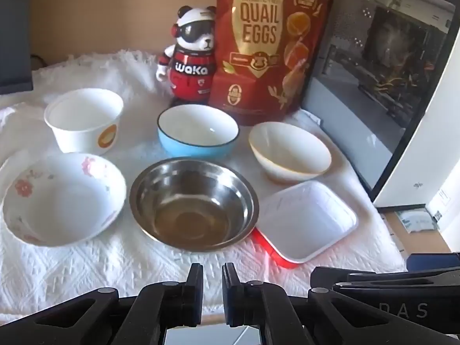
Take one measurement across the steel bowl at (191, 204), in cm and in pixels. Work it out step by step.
Real span ≈ 16.8 cm
Edge pixels: (131, 190), (256, 219)
Span in pixels = √((256 - 131)² + (219 - 190)²) = 128 px
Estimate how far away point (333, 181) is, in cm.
53.3
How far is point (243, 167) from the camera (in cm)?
53.4
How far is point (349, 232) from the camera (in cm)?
42.2
